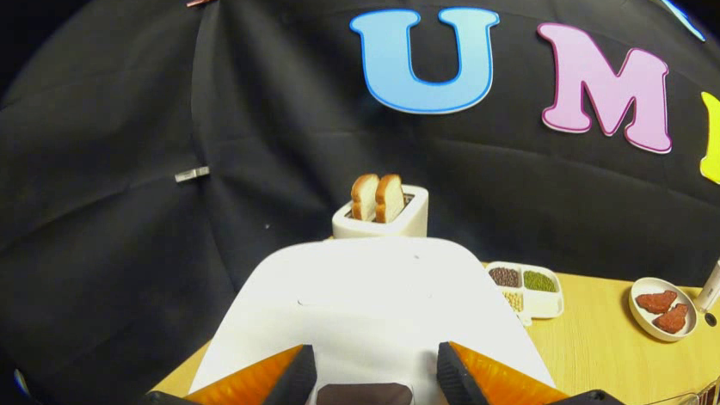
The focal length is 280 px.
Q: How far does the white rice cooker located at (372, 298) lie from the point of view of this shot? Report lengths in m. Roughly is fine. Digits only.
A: 0.21
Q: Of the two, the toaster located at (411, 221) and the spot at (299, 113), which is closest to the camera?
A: toaster located at (411, 221)
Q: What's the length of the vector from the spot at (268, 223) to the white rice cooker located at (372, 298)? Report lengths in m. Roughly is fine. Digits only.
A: 0.67
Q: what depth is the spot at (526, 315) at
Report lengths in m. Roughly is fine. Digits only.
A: 0.35
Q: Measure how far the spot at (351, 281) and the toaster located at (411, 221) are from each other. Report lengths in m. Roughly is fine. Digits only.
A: 0.22
